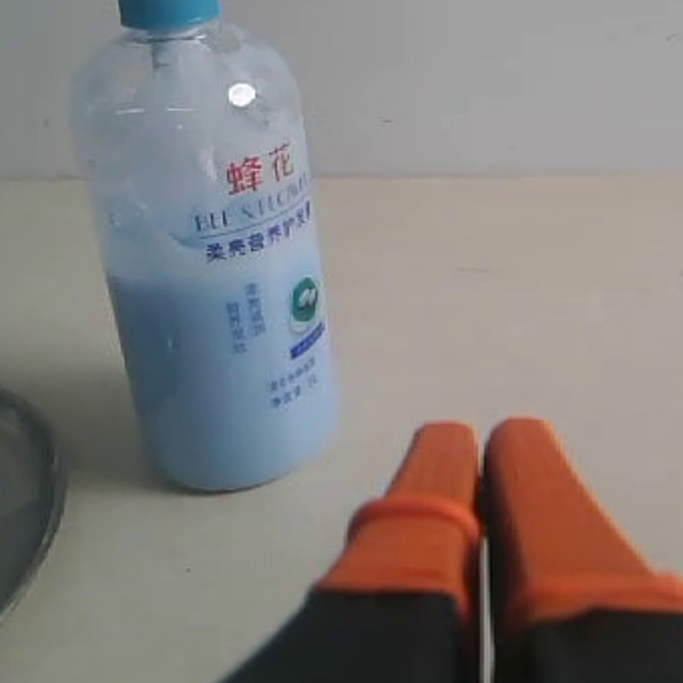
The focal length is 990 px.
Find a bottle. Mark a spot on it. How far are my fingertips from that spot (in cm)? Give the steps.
Where the fingertips would meet: pixel (484, 501), depth ≈ 12.0 cm
Bottle: pixel (185, 107), depth ≈ 34.9 cm
Ahead = object depth - fingertip depth = 34.9 - 12.0 = 22.9 cm
Right of the fingertips ≈ -10.2 cm
Down from the fingertips ≈ -7.4 cm
Total distance = sqrt(ahead^2 + right^2 + down^2) = sqrt(22.9^2 + (-10.2)^2 + (-7.4)^2) = 26.1 cm
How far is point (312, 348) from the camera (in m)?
0.415
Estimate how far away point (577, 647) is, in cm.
7.1
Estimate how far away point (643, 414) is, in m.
0.452
